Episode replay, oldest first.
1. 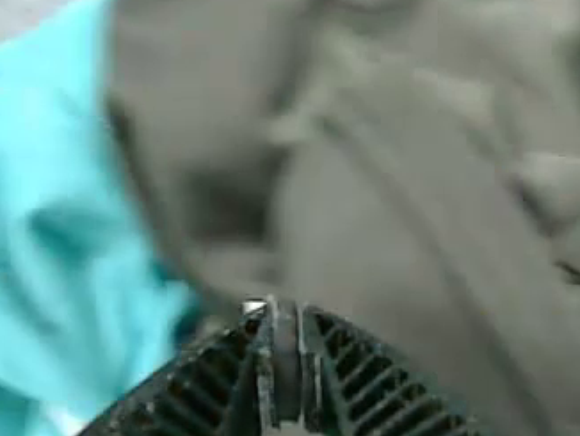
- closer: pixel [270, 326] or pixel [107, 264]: pixel [270, 326]
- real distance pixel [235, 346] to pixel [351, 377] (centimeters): 2
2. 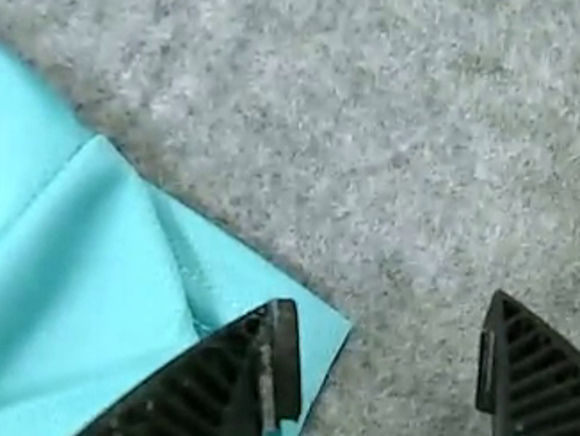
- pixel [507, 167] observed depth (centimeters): 16
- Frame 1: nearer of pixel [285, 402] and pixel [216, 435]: pixel [216, 435]
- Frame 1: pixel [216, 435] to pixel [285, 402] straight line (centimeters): 2
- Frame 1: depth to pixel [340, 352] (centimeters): 12
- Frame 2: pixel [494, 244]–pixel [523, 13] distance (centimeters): 5
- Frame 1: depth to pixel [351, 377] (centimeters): 11
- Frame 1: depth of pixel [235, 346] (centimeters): 12
